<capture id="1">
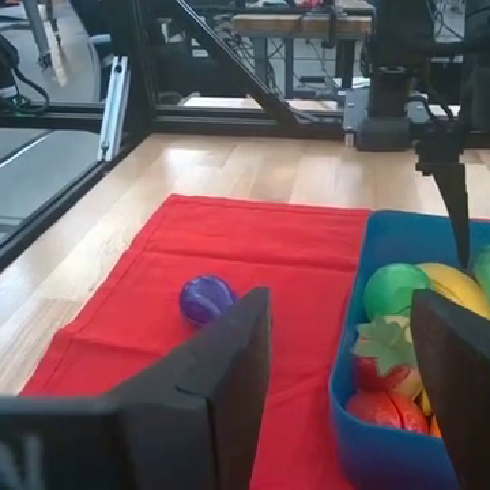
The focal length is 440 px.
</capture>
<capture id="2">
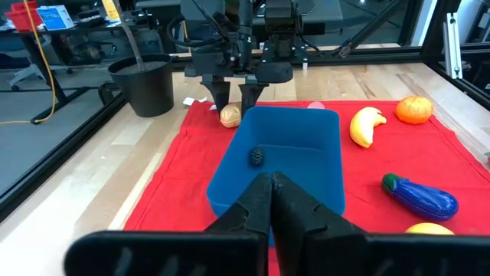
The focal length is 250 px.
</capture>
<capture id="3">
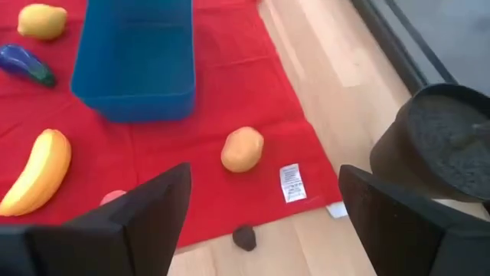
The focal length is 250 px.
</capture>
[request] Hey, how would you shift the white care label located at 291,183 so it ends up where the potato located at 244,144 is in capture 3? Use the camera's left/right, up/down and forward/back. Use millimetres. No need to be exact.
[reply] 56 millimetres to the left, 45 millimetres up, 17 millimetres back
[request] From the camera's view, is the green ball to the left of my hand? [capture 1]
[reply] no
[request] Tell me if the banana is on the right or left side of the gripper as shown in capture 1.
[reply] right
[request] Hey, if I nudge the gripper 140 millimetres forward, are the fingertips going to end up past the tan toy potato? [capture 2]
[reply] no
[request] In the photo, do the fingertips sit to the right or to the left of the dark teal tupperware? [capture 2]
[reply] left
